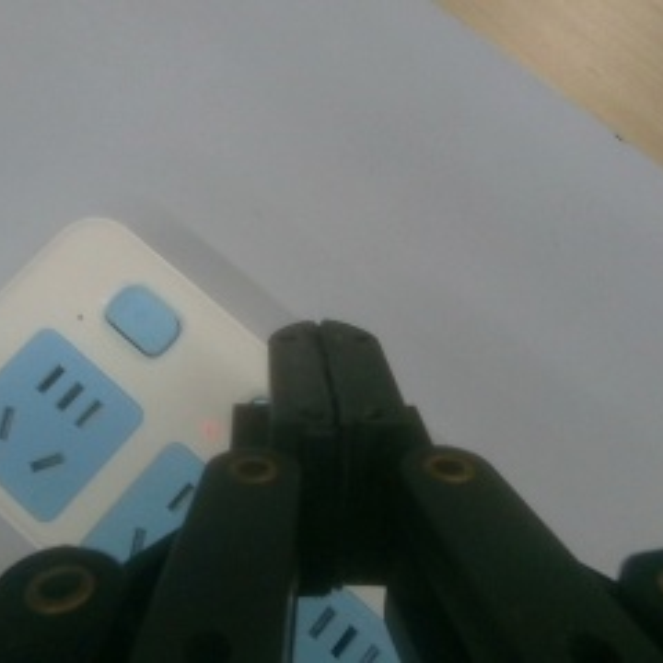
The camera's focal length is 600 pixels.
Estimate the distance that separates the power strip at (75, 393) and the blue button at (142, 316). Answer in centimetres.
Best guess: 2.4 cm.
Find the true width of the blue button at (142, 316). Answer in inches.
The blue button at (142, 316): about 0.5 in.
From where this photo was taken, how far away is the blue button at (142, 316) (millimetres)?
Roughly 148 mm from the viewpoint.
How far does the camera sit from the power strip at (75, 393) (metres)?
Close to 0.143 m.
